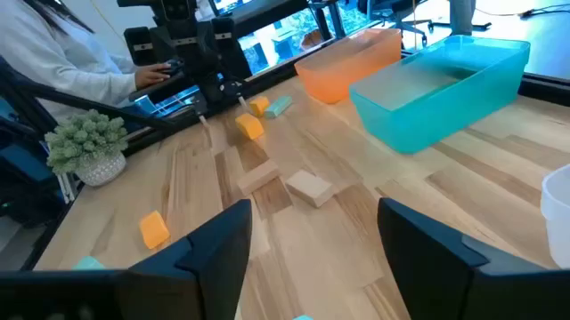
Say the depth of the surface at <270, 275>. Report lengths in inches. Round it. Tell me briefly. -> Measured from the camera, the surface at <270, 275> is 11in away.
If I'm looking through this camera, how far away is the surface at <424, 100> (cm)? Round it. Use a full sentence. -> The camera sees the surface at <424, 100> at a depth of 31cm.
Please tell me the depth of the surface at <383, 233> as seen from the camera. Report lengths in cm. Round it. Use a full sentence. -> In this image, the depth of the surface at <383, 233> is roughly 10cm.
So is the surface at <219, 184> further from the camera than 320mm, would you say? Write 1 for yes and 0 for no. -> 1
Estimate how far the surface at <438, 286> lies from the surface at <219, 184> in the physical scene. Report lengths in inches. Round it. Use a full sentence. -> The 3D distance between the surface at <219, 184> and the surface at <438, 286> comes to 16in.
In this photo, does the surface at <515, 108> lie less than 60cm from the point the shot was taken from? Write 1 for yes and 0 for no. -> 1
